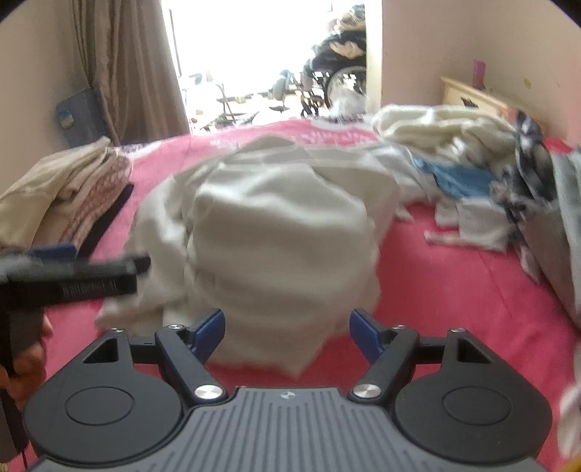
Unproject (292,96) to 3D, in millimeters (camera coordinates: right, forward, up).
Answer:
(23, 2057, 1284)

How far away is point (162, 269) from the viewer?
0.812 ft

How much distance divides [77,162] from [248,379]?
1.306ft

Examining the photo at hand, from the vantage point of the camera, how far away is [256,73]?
233.5 cm

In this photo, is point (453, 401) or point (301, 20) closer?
point (453, 401)

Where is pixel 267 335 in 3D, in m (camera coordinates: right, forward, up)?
(-0.017, 0.196, -0.067)

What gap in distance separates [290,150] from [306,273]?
0.563 feet

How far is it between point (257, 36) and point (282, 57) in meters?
0.357

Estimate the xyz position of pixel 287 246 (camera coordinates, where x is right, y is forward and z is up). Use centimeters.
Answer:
(-0.2, 19.3, 0.0)

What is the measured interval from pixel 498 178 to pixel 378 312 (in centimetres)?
31.4

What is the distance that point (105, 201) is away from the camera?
388 mm

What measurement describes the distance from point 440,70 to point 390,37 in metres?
0.354

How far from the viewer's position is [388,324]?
0.231 m

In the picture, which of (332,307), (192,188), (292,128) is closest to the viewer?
(332,307)

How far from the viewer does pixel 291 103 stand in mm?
2057

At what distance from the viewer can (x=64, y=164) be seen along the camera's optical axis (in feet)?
0.964

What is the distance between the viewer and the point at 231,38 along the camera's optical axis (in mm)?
2073

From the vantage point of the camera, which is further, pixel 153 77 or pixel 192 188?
pixel 153 77

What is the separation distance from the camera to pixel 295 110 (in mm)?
2018

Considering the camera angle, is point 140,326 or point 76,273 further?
point 140,326

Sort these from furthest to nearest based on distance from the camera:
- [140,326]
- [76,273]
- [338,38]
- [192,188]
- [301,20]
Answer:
[301,20], [338,38], [192,188], [140,326], [76,273]

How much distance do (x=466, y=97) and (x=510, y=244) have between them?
1198 millimetres

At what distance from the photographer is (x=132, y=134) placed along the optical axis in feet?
4.304
